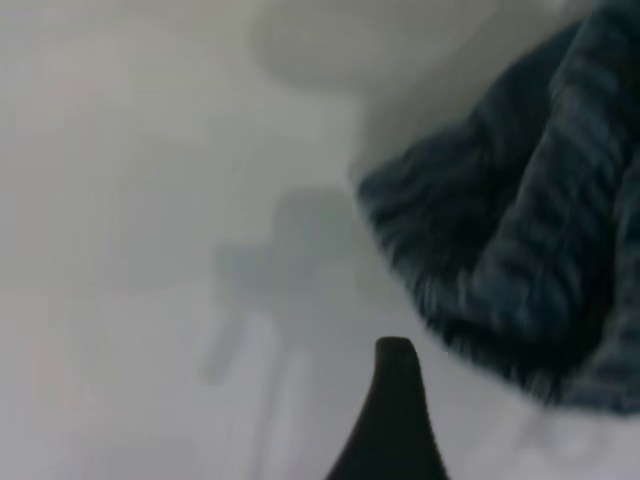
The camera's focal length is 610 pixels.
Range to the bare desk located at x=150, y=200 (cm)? Roughly 23.4cm.
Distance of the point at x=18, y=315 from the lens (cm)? About 24.7cm.
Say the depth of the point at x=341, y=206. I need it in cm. It's roughly 23.2cm from the lens.
